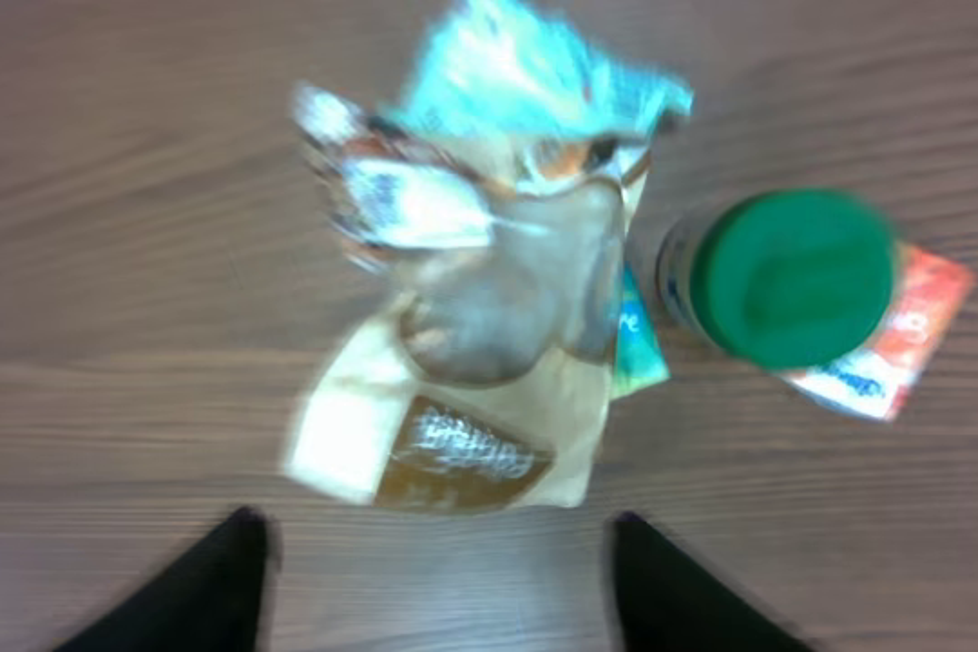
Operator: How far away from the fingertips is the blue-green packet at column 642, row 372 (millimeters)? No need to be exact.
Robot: 184
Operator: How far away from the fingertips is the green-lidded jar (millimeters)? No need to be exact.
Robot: 157
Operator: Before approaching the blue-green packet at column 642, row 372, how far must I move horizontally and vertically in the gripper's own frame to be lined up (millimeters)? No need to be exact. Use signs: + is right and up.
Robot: (82, -56)
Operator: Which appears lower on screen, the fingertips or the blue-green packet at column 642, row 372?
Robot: the fingertips
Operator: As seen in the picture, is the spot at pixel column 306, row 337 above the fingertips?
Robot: yes
